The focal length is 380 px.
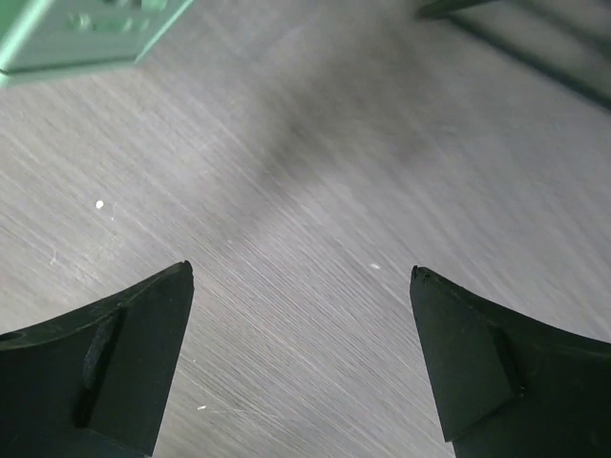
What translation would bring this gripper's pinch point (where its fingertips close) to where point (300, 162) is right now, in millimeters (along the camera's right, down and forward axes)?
(-1, -54, 57)

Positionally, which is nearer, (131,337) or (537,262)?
(131,337)

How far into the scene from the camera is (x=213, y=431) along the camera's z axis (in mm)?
321

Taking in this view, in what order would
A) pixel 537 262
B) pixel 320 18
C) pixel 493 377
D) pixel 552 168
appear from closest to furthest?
pixel 493 377
pixel 320 18
pixel 552 168
pixel 537 262

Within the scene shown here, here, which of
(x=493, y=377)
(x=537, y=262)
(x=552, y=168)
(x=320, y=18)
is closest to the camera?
(x=493, y=377)

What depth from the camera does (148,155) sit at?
210 mm

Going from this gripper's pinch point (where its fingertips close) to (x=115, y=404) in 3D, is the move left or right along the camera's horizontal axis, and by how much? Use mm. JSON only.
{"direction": "left", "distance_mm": 44}

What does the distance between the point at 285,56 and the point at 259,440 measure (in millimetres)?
304

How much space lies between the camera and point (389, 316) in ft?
0.828

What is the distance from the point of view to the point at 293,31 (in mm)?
177

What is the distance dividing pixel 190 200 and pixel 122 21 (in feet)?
0.335

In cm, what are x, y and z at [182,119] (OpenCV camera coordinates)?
(-6.7, -5.8, 20.0)

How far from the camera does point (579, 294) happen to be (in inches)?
9.24

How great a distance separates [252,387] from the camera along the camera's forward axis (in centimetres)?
29.3

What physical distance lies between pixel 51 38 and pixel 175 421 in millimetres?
305

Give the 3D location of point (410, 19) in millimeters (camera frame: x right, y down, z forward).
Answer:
(48, -97, 172)

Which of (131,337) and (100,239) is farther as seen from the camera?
(100,239)

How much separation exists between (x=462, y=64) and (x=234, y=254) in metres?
0.165

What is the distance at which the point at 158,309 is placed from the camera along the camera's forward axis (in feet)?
0.373

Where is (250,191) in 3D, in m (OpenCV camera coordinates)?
(-0.033, -0.022, 0.216)

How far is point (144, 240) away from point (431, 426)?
0.263 m

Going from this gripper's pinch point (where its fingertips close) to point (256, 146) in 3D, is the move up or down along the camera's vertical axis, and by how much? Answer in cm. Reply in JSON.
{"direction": "up", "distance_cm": 6.3}

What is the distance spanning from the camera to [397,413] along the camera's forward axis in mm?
297

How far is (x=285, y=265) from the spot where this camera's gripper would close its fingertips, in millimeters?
90

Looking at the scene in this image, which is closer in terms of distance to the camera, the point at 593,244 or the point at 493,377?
the point at 493,377

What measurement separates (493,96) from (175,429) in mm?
347

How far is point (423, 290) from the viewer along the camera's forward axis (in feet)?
0.432
